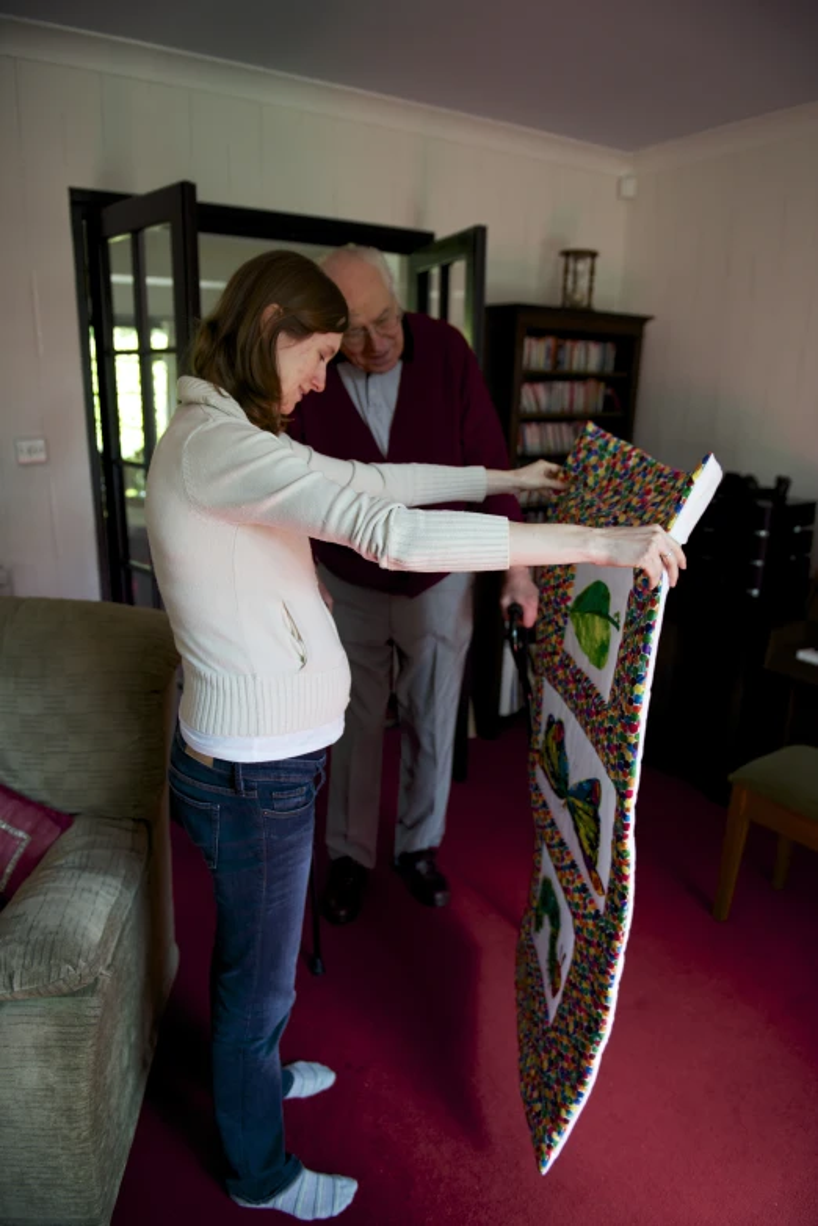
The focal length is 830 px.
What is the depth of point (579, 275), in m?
3.666
